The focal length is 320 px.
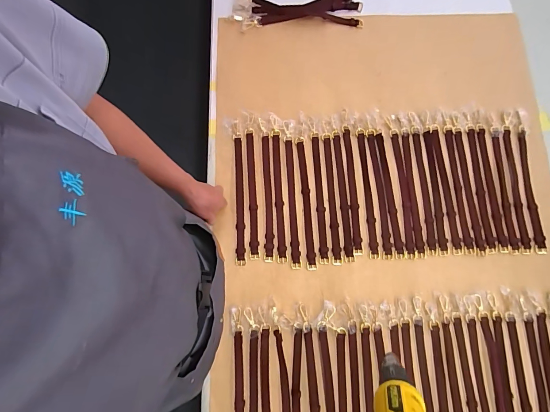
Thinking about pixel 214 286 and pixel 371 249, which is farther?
pixel 371 249

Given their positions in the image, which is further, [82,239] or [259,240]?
[259,240]

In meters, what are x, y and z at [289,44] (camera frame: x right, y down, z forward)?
(0.038, -0.405, 0.797)

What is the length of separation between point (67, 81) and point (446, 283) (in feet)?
2.334

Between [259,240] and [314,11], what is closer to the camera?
[259,240]

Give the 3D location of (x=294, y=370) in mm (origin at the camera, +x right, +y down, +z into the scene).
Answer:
(39, 323, 619)

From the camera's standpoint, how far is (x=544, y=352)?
61.1 centimetres

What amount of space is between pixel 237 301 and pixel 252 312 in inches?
1.58

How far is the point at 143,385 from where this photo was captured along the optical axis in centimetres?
29.6

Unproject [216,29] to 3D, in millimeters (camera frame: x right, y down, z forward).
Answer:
(-147, -448, 817)

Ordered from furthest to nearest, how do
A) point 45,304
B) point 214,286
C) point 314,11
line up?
point 314,11, point 214,286, point 45,304

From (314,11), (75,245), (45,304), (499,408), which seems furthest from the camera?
(314,11)

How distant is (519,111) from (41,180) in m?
0.903

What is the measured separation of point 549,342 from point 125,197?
815 mm

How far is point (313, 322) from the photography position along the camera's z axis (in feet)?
2.075

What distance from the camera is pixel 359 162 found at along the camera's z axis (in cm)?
73.4

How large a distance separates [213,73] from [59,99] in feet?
1.879

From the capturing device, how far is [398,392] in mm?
434

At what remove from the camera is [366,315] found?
637mm

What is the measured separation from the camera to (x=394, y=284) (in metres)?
0.654

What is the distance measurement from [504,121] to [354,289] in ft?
1.737

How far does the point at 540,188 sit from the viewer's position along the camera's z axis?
2.253ft

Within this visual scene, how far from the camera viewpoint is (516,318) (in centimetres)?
62.7
